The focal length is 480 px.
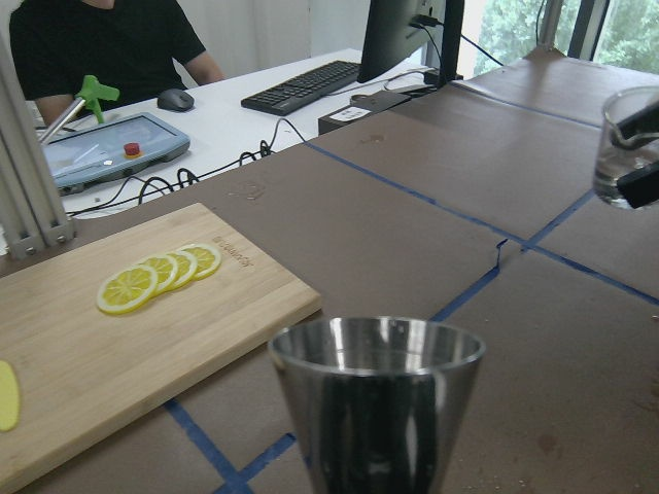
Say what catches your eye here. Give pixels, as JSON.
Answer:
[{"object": "clear glass beaker", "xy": [629, 145]}]

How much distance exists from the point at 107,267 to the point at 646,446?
1.621 feet

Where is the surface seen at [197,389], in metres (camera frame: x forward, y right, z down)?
(0.386, -0.107, 0.113)

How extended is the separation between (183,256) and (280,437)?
22.0 cm

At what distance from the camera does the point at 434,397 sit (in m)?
0.093

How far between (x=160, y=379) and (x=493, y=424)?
0.257 meters

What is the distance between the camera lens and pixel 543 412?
364 mm

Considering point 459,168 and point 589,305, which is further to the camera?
point 459,168

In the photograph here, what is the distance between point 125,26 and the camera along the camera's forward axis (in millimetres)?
1293

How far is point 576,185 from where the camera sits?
652mm

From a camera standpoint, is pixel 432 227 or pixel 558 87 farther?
pixel 558 87

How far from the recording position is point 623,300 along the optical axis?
46.5 cm

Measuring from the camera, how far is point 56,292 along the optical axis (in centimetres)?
46.0

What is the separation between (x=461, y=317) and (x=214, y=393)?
231 mm

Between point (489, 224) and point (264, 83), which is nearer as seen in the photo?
point (489, 224)

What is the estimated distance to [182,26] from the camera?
1383mm

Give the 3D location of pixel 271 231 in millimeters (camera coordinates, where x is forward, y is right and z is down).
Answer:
(572, -70, -22)

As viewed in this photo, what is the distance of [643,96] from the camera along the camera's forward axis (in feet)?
0.827
